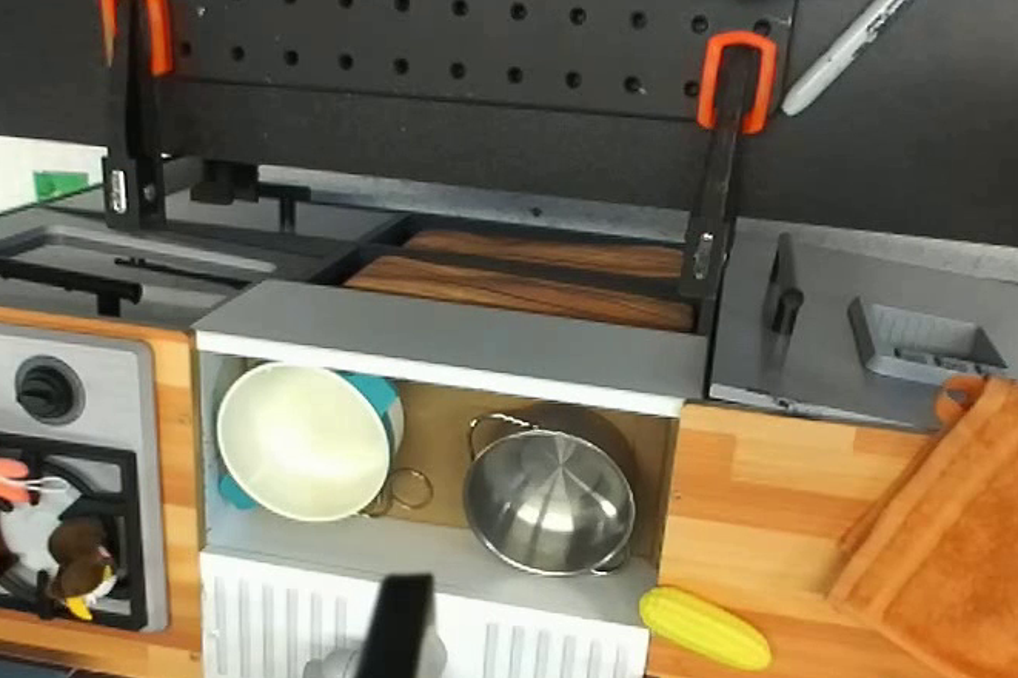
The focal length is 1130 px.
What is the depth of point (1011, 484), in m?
0.67
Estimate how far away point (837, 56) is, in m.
0.48
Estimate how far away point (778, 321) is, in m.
0.81
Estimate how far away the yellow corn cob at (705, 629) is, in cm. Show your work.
Physical span ≈ 9.2 cm
Edges: (641, 598), (770, 660)
Apparent span = √((770 − 641)² + (660 − 598)²) = 143 px
Distance from the camera = focal length × physical span / apparent span = 1130 × 9.2 / 143 = 72.7 cm
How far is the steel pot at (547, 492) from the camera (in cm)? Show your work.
Physical span ≈ 11.8 cm
Edges: (464, 490), (632, 490)
Apparent span = 632 − 464 = 168 px
Distance from the camera = focal length × physical span / apparent span = 1130 × 11.8 / 168 = 79.4 cm
